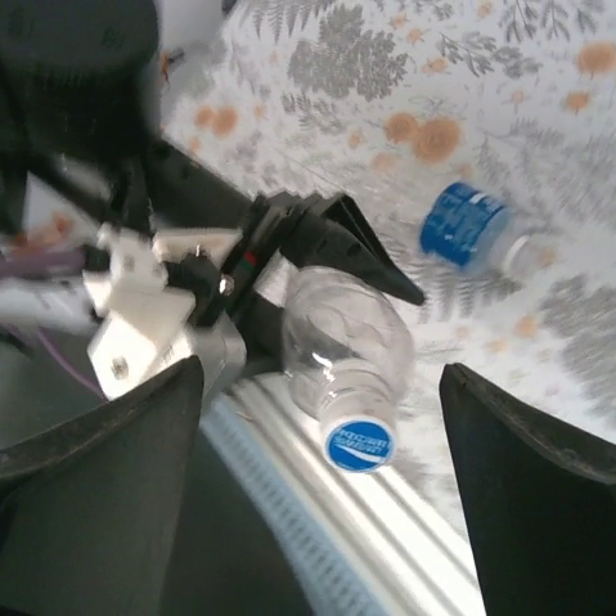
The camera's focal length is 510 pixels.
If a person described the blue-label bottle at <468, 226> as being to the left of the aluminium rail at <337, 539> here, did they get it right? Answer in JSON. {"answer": "no"}
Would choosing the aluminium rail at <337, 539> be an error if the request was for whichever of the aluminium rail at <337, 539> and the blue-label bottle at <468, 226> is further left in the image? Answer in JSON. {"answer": "no"}
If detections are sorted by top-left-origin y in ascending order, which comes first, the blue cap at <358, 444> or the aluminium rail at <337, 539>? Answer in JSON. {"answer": "the blue cap"}
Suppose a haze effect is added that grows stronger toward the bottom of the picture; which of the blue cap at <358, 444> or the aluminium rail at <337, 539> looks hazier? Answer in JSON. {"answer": "the aluminium rail"}
